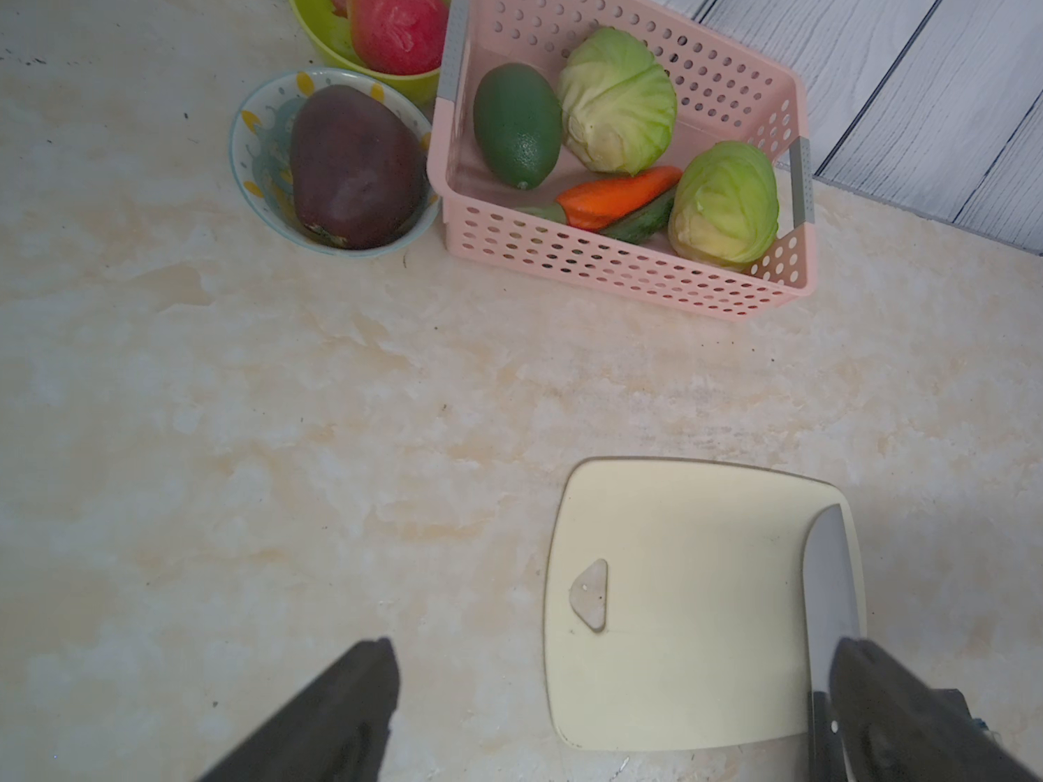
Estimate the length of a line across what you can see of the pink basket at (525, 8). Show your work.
Real span ≈ 21.8 cm
Opposite edges: (599, 288), (663, 8)
Span in the image = √((663 − 599)² + (288 − 8)²) = 287 px
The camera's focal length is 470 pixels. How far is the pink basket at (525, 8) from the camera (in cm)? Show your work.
Distance from the camera = focal length × real span / span in the image = 470 × 21.8 / 287 = 35.7 cm
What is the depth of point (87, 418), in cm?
26.2
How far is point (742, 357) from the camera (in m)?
0.43
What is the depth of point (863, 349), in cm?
49.3
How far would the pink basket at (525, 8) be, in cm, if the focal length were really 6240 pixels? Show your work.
Distance from the camera = focal length × real span / span in the image = 6240 × 21.8 / 287 = 474.0 cm
